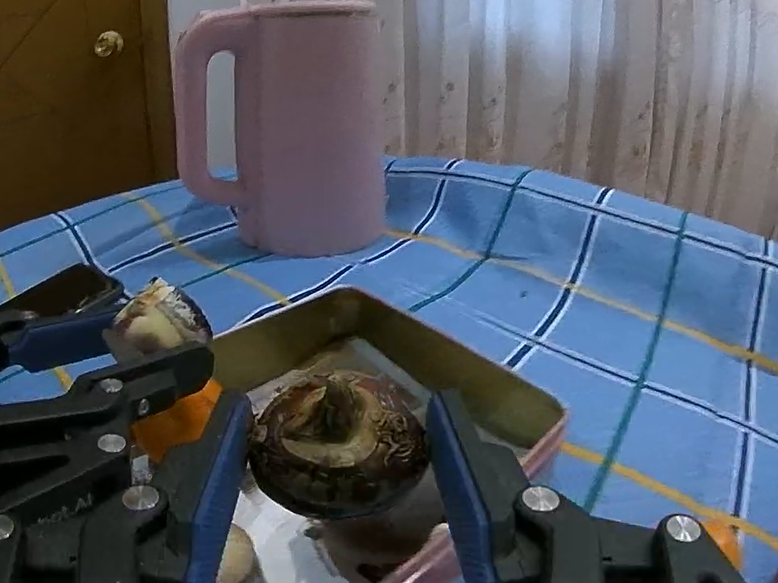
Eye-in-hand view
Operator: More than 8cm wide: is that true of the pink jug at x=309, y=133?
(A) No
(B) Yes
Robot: B
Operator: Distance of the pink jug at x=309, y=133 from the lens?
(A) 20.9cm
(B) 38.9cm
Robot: B
